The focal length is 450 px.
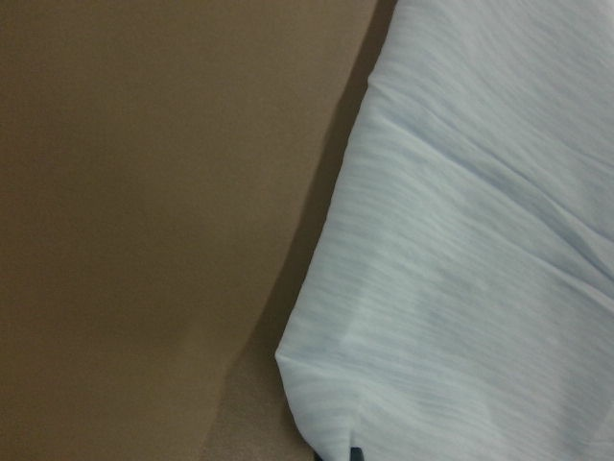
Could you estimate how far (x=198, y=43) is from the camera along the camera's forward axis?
157 millimetres

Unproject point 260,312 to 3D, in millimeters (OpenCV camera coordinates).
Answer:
(-18, 30, 169)

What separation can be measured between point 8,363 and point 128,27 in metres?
0.117

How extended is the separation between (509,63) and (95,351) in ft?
0.673

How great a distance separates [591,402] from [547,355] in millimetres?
41

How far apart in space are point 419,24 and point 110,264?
15.2 centimetres

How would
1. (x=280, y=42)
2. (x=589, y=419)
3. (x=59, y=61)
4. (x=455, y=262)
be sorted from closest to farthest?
(x=59, y=61), (x=280, y=42), (x=455, y=262), (x=589, y=419)

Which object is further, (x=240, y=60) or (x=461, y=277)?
(x=461, y=277)

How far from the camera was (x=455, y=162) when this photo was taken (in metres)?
0.189

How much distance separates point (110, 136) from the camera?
0.490 ft

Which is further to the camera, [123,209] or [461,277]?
[461,277]

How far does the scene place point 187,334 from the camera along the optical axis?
16.1 centimetres

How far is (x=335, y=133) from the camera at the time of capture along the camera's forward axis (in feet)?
0.578

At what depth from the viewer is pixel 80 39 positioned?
14.5 centimetres

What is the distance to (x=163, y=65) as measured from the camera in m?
0.154

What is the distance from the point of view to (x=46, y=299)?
0.145m

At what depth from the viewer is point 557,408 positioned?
8.54 inches

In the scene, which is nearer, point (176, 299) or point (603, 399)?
point (176, 299)

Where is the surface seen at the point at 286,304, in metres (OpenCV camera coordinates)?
(-0.008, 0.028, 0.173)

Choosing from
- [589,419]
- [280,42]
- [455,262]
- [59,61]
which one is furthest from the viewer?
[589,419]

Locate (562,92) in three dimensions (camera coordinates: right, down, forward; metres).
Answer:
(0.120, -0.066, 0.210)

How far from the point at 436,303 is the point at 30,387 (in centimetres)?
15.3

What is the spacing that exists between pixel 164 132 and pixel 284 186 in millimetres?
47
